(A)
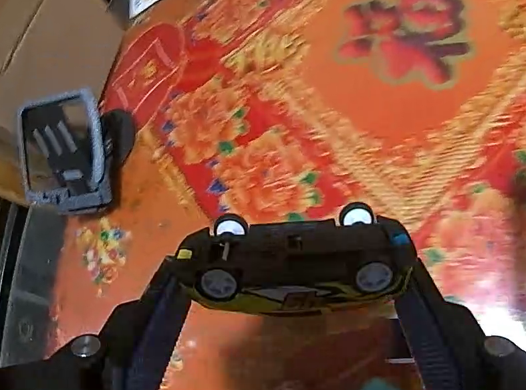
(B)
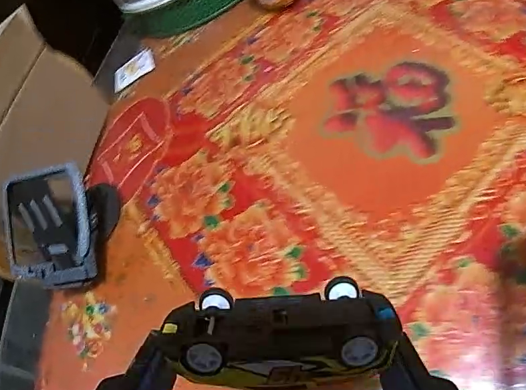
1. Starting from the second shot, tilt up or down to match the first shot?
down
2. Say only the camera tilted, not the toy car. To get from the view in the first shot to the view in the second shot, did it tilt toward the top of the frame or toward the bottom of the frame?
toward the top of the frame
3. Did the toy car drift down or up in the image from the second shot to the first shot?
up
